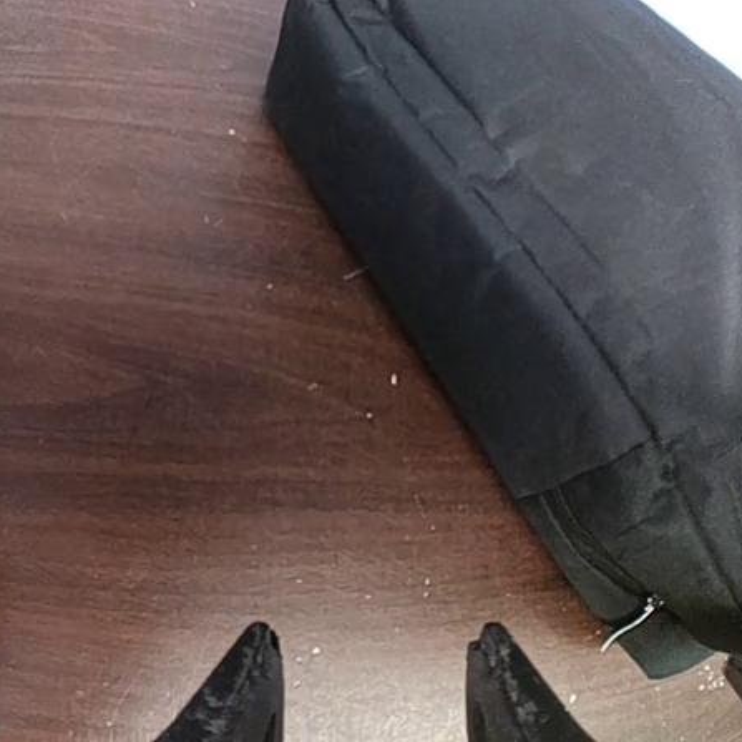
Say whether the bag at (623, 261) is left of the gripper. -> no
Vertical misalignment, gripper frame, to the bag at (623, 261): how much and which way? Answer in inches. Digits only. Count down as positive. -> -1.7
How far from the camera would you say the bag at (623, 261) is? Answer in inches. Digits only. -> 7.3
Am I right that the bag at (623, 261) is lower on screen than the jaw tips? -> no
